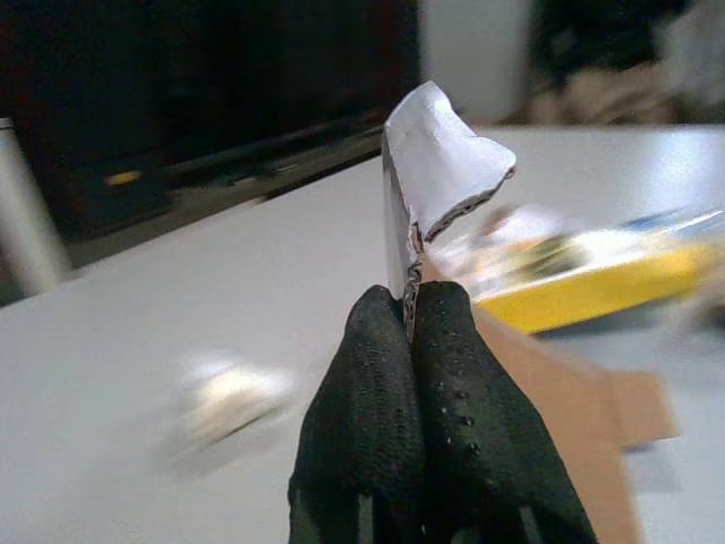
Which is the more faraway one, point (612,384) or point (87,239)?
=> point (87,239)
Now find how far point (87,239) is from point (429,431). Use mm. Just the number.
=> 1051
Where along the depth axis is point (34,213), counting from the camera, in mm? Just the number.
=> 852
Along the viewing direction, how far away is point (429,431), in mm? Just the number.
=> 61
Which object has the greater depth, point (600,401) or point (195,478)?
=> point (195,478)
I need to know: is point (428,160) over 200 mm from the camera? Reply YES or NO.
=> NO
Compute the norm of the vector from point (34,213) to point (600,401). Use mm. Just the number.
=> 978
